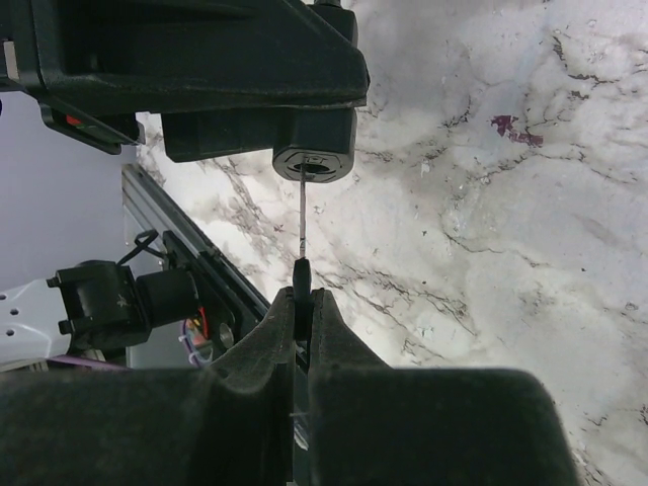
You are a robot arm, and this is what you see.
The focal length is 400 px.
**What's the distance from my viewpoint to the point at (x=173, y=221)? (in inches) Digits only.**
20.2

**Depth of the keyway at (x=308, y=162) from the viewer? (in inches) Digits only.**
5.4

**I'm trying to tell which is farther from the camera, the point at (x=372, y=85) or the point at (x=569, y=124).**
point at (x=372, y=85)

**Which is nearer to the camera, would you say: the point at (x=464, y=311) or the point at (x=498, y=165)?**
point at (x=498, y=165)

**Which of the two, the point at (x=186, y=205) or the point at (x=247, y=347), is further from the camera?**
point at (x=186, y=205)

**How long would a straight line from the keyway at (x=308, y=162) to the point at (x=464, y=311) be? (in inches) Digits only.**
5.0

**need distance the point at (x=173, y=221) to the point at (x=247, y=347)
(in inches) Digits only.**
18.2

